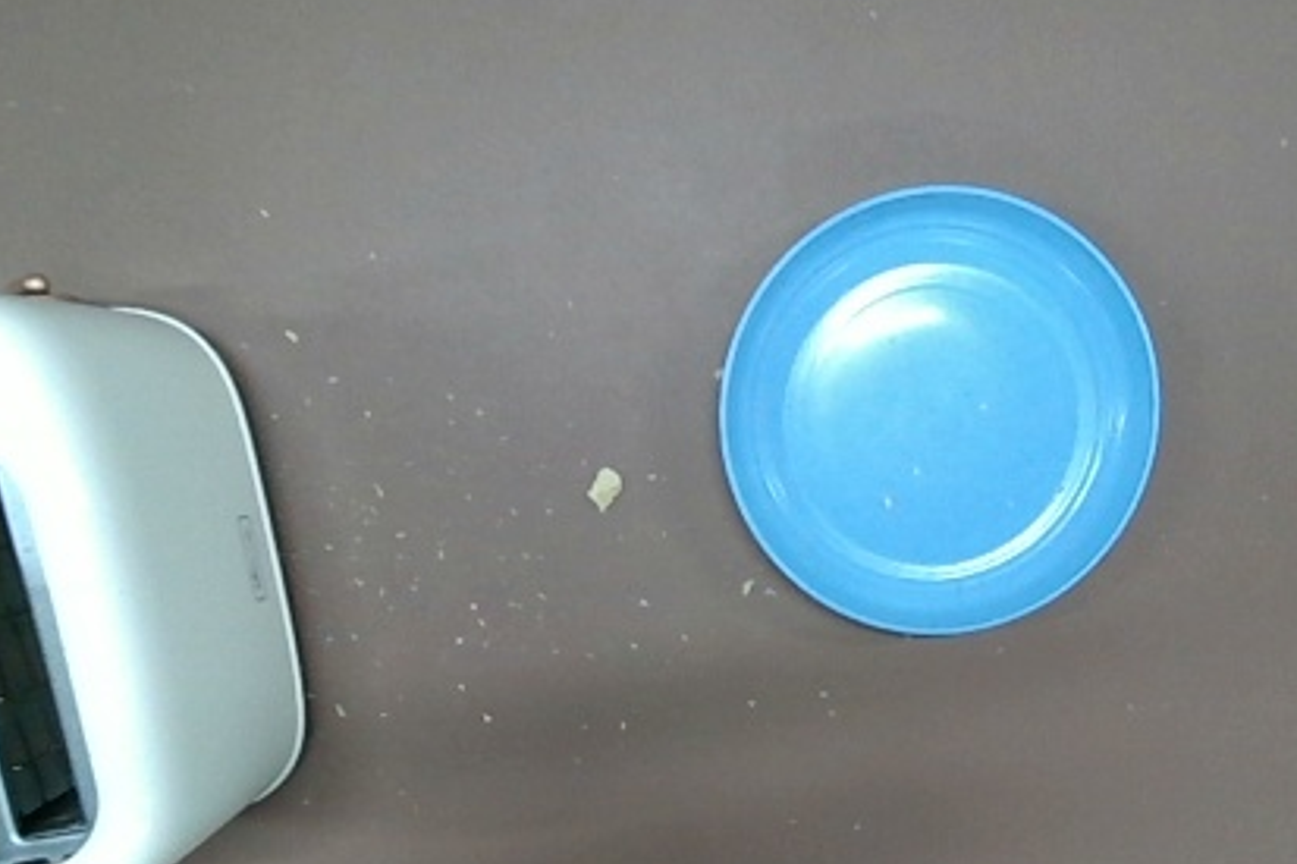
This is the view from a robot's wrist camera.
Operator: Is the blue plate @ (943, 391) skinnier than 90 millimetres? Return a boolean.
Robot: false
Operator: In the photo, is the blue plate @ (943, 391) right or left of the toaster?
Robot: right
